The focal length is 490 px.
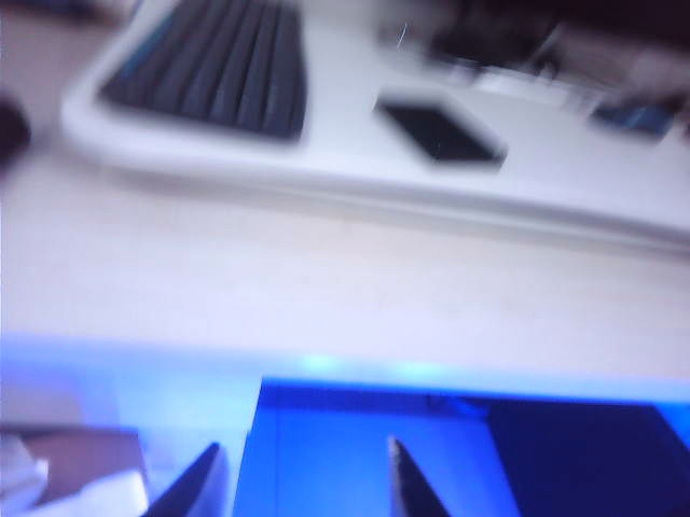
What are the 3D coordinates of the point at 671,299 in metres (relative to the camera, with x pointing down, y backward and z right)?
(0.037, -0.450, 0.290)

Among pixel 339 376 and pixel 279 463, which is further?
pixel 279 463

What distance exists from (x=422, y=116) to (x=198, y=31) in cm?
23.2

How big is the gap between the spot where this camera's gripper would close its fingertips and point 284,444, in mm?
1012

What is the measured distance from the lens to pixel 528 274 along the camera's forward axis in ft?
1.40

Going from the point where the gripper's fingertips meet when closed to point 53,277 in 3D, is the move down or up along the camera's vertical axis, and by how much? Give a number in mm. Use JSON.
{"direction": "up", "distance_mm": 27}

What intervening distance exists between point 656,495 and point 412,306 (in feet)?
2.19

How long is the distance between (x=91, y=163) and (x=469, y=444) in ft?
3.45

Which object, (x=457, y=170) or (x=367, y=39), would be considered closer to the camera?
(x=457, y=170)

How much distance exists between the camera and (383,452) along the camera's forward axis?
1.09 m

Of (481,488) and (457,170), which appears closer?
(457,170)

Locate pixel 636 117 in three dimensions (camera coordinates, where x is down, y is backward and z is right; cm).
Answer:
(-17.7, -61.1, 35.1)

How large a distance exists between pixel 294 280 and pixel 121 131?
0.511ft

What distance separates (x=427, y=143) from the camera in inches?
16.90

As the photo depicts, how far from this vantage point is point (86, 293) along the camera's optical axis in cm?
29.7

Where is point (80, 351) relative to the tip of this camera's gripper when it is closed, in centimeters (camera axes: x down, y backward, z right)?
(1.4, -18.1, -14.4)

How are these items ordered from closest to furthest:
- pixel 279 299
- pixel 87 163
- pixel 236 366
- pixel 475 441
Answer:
pixel 236 366 < pixel 279 299 < pixel 87 163 < pixel 475 441

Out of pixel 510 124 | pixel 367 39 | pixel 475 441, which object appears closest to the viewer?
pixel 510 124

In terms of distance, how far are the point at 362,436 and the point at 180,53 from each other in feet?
2.98

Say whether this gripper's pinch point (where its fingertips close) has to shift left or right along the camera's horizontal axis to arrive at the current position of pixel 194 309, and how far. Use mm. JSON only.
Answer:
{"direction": "left", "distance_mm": 91}

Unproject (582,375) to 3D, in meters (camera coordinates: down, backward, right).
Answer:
(0.082, -0.347, 0.161)

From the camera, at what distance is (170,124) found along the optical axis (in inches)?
13.82

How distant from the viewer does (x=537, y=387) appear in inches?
13.58

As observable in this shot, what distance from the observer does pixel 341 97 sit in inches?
19.41

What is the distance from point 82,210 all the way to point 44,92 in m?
0.20

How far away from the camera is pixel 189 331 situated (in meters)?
0.29

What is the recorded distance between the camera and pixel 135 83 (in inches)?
13.92
